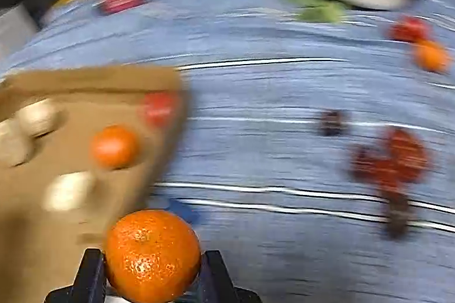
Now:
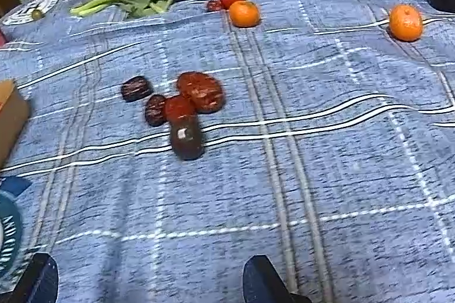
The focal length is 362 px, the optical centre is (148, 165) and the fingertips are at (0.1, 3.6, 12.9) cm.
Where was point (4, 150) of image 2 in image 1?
[163, 156]
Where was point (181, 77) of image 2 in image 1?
[392, 133]
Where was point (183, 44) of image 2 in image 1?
[371, 75]
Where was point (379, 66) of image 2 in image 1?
out of view
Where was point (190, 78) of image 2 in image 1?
[397, 132]
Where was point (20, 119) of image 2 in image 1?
[180, 117]
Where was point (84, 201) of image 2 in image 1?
[282, 264]
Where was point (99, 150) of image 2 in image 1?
[294, 196]
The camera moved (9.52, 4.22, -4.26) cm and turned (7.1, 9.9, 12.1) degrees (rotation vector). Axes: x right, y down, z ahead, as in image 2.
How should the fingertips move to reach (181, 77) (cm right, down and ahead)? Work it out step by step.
Same point in image 1: (392, 133)
Lens distortion: too large to triangulate
Depth ≈ 27.1 cm
Right of the camera ≈ 2.6 cm
Down from the camera ≈ -6.8 cm
Offset = (right, down, depth) − fingertips = (2.6, -6.8, 27.1) − (0.1, 3.6, 12.9) = (2.5, -10.4, 14.2) cm
Between the fingers? no
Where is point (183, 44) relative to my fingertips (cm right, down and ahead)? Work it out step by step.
Same point in image 1: (371, 75)
Lens distortion: too large to triangulate
Depth ≈ 33.9 cm
Right of the camera ≈ 3.5 cm
Down from the camera ≈ -11.9 cm
Offset = (right, down, depth) − fingertips = (3.5, -11.9, 33.9) − (0.1, 3.6, 12.9) = (3.4, -15.5, 21.0) cm
Between the fingers? no
